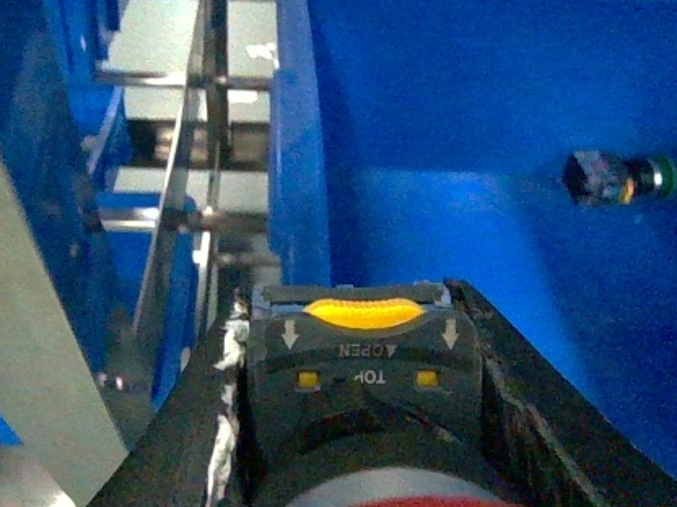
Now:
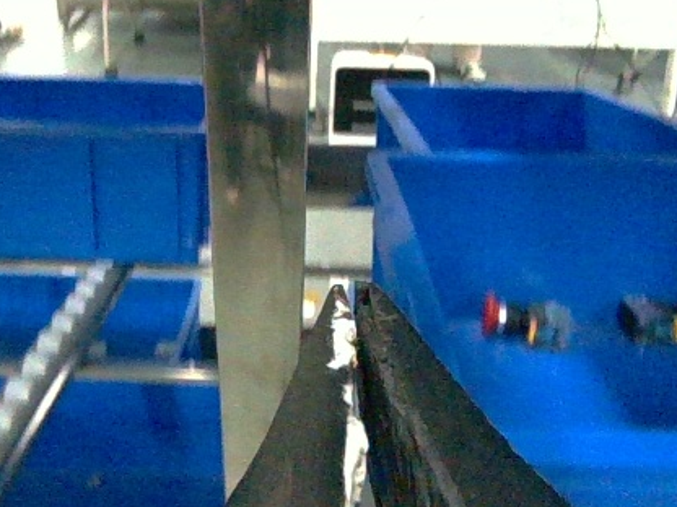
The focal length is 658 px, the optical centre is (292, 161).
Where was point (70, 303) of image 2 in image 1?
out of view
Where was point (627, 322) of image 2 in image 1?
[574, 181]
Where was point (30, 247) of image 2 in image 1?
out of view
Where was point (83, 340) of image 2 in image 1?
out of view
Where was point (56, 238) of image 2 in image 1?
out of view
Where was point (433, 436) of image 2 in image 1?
on the gripper
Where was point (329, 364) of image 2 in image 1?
on the gripper
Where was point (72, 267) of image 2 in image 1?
out of view
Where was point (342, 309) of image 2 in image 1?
on the gripper
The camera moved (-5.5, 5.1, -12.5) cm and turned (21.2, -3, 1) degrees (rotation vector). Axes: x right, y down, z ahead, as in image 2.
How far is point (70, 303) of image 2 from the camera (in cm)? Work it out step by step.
Same point in image 1: out of view, so can't triangulate
Depth ~ 69.7 cm
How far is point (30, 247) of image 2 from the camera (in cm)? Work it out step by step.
Same point in image 1: out of view, so can't triangulate
Depth ~ 78.9 cm
